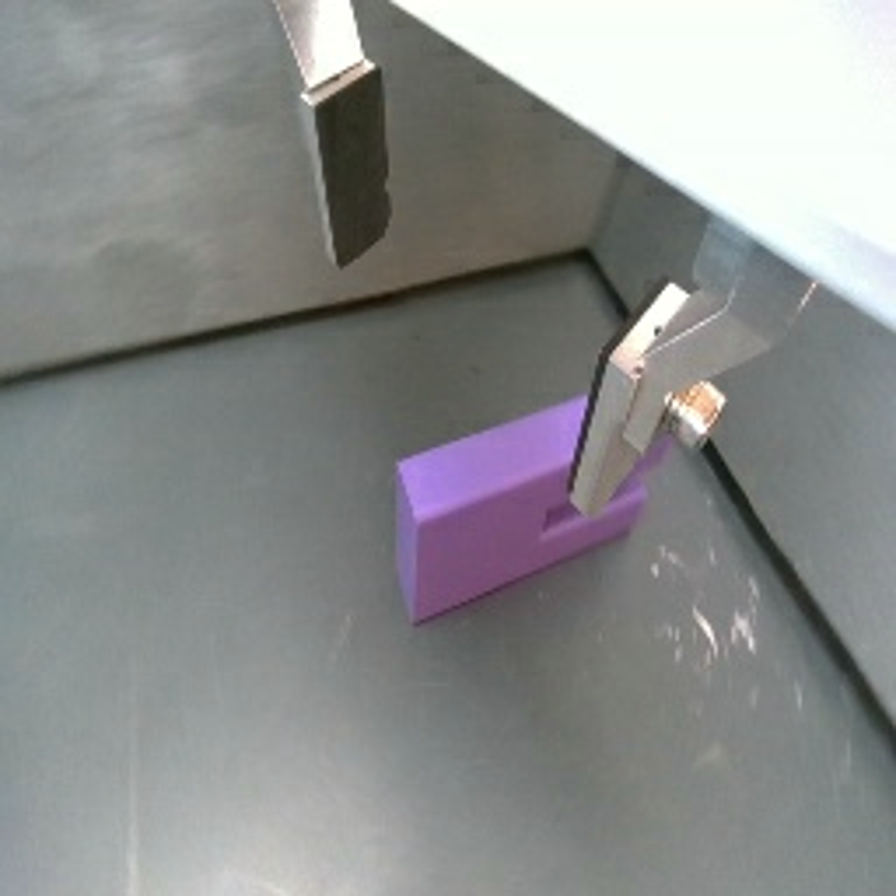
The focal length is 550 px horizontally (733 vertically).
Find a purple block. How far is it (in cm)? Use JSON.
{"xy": [477, 516], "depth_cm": 17.8}
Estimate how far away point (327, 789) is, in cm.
17.7
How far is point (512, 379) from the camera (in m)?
0.275
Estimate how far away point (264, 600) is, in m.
0.208
